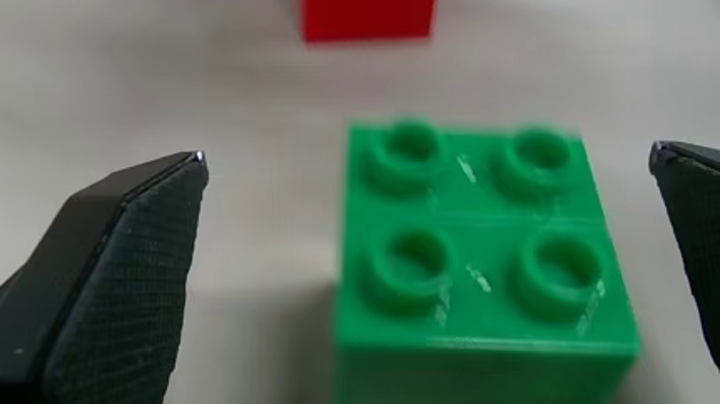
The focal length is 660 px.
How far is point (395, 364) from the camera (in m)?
0.078
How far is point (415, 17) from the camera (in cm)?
17.1
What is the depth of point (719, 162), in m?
0.084
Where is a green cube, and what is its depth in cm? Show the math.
Position in the image: (485, 326)
Edge pixels: (338, 295), (627, 300)
Apparent size = √((627 − 338)² + (300 − 295)²) = 289 px
Real size ≈ 3.6 cm
Distance = focal length × real size / apparent size = 660 × 3.6 / 289 = 8.2 cm
